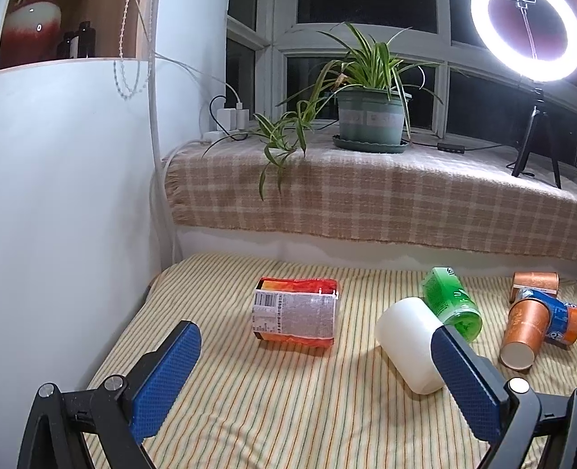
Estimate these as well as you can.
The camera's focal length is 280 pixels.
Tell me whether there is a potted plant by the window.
yes, there is
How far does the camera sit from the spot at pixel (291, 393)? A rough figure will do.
roughly 264 mm
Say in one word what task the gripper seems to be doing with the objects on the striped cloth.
grasping
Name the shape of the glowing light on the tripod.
a ring
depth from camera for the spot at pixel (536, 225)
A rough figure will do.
roughly 348 mm
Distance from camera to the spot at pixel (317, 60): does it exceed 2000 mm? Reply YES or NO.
NO
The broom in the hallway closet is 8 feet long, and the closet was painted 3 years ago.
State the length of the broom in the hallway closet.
8 feet
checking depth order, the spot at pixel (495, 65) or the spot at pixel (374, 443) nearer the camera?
the spot at pixel (374, 443)
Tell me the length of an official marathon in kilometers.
An official marathon is about 42.2 kilometers long.
